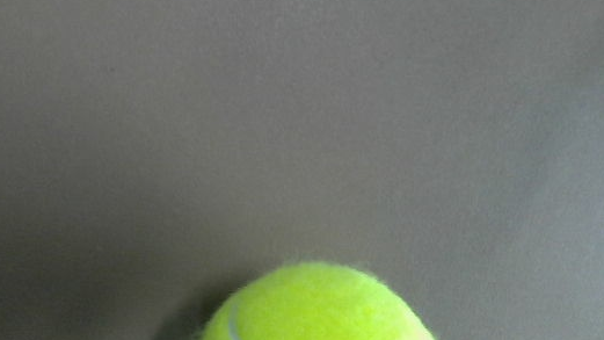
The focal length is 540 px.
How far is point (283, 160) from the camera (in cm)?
17.4
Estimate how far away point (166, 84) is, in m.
0.167
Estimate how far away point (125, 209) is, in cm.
16.6
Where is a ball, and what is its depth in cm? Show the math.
Position in the image: (313, 320)
Endpoints: (209, 322), (421, 322)
Apparent size = 421 - 209 = 212 px
Real size ≈ 5.8 cm
Depth = focal length * real size / apparent size = 540 * 5.8 / 212 = 14.8 cm
